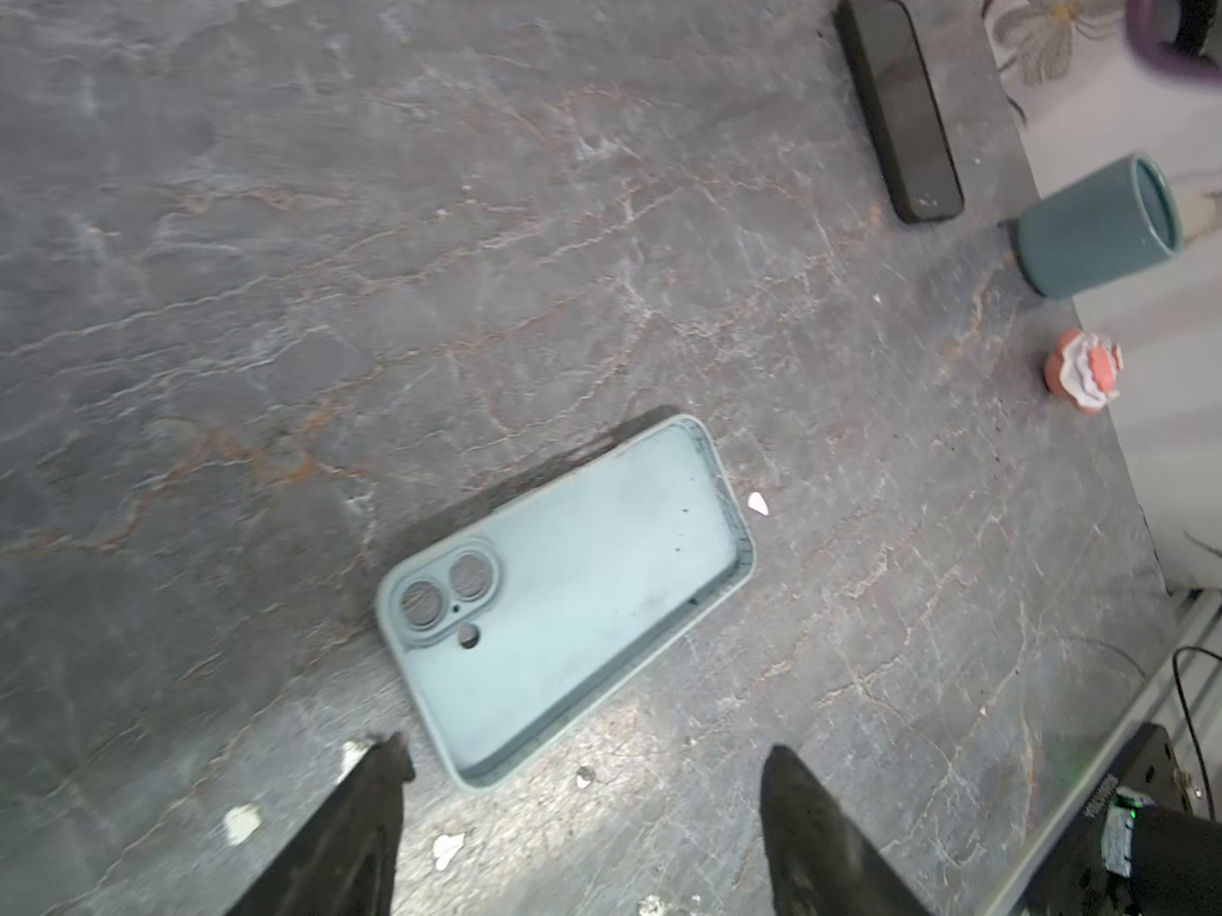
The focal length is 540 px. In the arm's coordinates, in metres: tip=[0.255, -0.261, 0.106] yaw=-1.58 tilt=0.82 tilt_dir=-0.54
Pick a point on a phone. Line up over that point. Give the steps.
Phone: at (893, 84)
Spot straight below the gripper: (437, 685)
Gap right in the picture ≈ 0.278 m
Gap up in the picture ≈ 0.333 m
Picture right, in the arm's axes = (cos(yaw), sin(yaw)) = (cos(-1.58), sin(-1.58)) = (-0.009, -1.000)
Picture up, in the arm's axes = (-sin(yaw), cos(yaw)) = (1.000, -0.009)
Move = gap right · picture right + gap up · picture up = 0.278 · (-0.009, -1.000) + 0.333 · (1.000, -0.009) = (0.330, -0.281) m
New position = tip + move = (0.255, -0.261) + (0.330, -0.281) = (0.585, -0.542) m
Length of the move = √(0.330² + (-0.281)²) = 0.433 m
Lined up before the move (within 0.02 m)? 0.433 ≥ 0.02, so no
